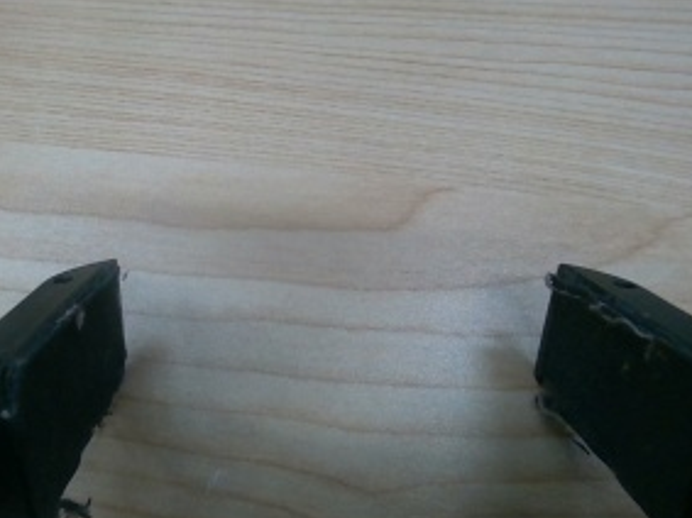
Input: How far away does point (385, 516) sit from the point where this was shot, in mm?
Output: 90 millimeters.
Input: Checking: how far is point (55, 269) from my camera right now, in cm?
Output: 10.5 centimeters.
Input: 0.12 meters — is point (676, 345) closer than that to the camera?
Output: Yes.
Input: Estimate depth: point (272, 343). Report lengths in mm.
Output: 102 millimeters.
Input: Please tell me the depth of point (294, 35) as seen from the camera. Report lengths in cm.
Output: 14.6 centimeters.
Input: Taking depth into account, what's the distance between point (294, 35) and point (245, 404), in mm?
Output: 102 millimeters.
